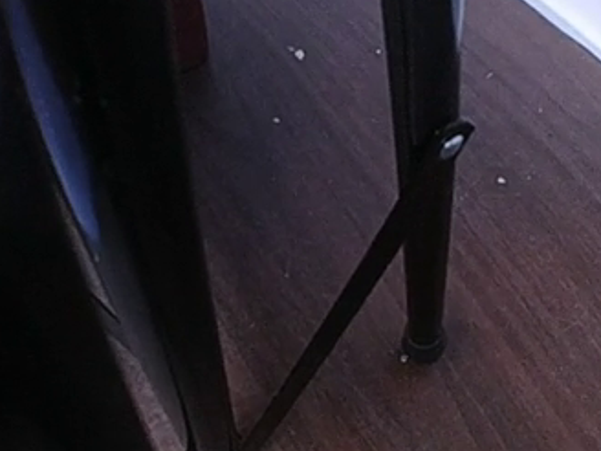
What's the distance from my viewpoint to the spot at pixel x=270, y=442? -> Approximately 235 mm
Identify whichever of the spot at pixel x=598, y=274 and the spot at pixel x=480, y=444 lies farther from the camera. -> The spot at pixel x=598, y=274
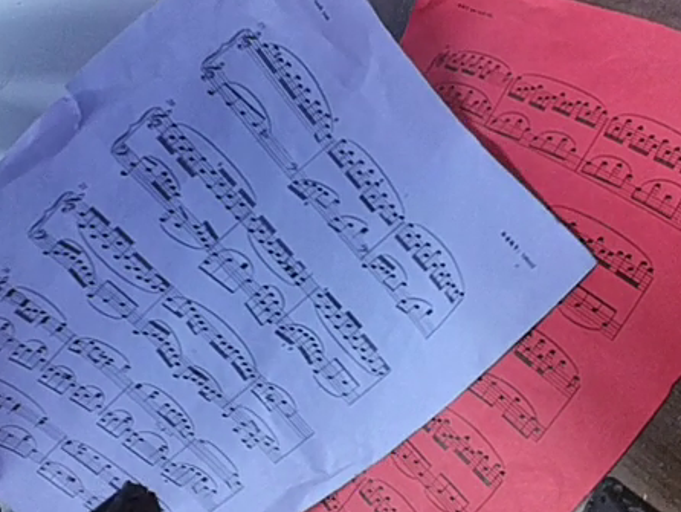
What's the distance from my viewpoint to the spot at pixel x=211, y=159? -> Approximately 180 mm
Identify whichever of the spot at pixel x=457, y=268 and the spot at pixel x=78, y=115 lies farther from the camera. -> The spot at pixel x=457, y=268
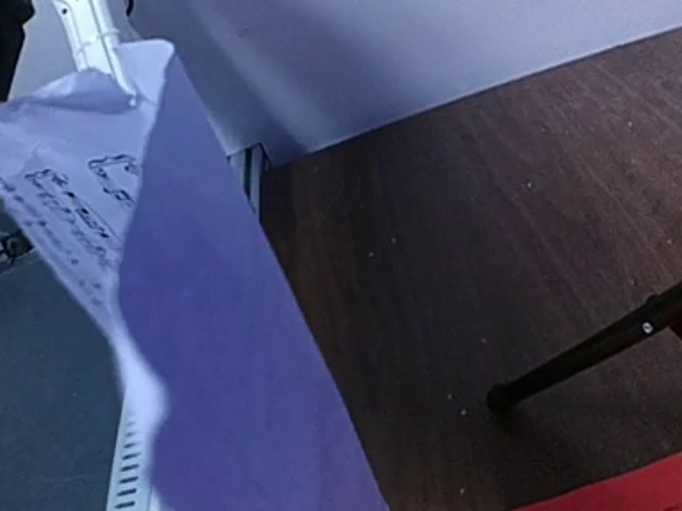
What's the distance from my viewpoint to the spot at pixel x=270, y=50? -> Approximately 659 mm
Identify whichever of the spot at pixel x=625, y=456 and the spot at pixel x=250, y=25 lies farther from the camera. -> The spot at pixel x=250, y=25
